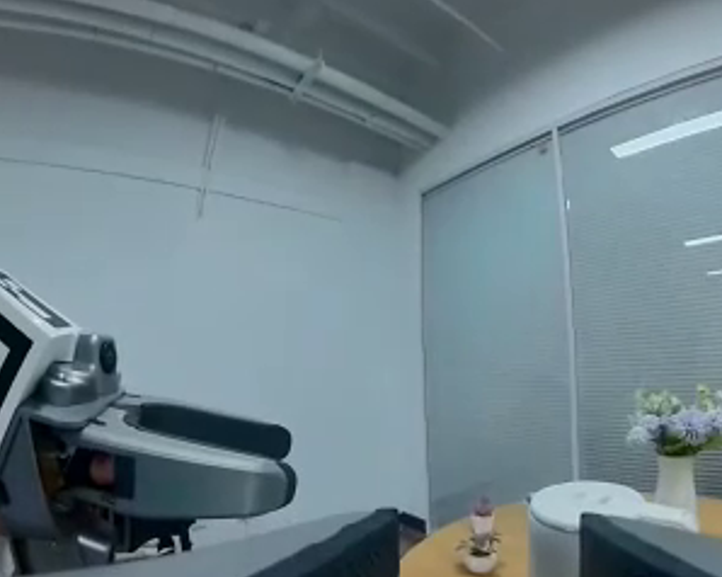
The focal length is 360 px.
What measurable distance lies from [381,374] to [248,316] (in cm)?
87.6

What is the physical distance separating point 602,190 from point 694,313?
71.4 centimetres

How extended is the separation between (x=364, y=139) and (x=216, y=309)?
5.192 ft

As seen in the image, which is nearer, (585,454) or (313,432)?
(585,454)

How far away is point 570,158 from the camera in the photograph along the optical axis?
1579mm

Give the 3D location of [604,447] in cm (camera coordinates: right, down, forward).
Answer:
(99.6, 67.8, 121.6)

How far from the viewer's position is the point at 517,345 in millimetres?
1712

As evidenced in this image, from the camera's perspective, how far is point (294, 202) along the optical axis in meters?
2.376

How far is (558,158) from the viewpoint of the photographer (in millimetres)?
1642

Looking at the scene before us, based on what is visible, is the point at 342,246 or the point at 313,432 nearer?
the point at 313,432

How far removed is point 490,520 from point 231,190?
2.126m

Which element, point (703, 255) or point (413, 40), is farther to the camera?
point (413, 40)

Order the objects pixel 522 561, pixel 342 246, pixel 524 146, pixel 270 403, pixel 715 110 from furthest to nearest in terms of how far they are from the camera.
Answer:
1. pixel 342 246
2. pixel 270 403
3. pixel 524 146
4. pixel 715 110
5. pixel 522 561

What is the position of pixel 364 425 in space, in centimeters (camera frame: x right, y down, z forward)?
(-0.6, 83.9, 222.2)

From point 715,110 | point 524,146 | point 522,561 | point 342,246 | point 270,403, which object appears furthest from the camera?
point 342,246

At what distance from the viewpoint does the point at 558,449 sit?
141.2cm

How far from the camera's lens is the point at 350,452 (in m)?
2.157

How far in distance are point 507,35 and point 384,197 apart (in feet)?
4.610

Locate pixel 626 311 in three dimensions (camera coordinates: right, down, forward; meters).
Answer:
(1.073, 0.074, 1.235)

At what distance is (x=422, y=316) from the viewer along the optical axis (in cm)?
240.5

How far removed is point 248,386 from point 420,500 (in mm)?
1318

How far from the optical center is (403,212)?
2713mm

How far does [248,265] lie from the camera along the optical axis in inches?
85.23
